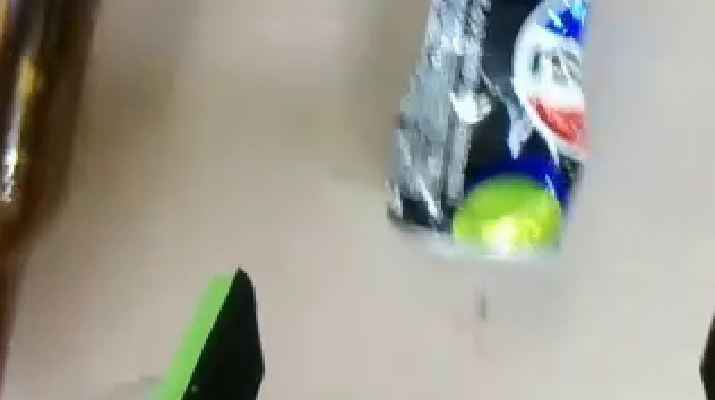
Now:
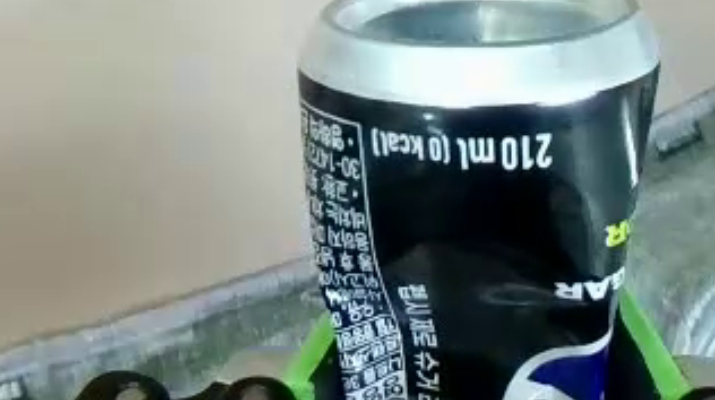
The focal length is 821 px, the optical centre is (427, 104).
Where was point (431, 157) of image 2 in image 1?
moved
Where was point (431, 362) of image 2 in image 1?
moved
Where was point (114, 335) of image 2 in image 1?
out of view
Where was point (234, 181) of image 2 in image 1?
out of view
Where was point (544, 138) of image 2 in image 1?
moved
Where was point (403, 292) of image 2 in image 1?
moved
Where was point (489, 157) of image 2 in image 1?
moved
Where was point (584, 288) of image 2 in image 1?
moved
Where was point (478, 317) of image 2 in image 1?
moved
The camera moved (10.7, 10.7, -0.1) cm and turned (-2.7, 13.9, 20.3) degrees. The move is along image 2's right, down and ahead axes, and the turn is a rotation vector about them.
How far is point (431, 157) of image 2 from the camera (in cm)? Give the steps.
Match in image 1: it moved, so can't triangulate
Depth: about 10.3 cm
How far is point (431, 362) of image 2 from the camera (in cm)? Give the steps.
Match in image 1: it moved, so can't triangulate
Depth: about 11.4 cm
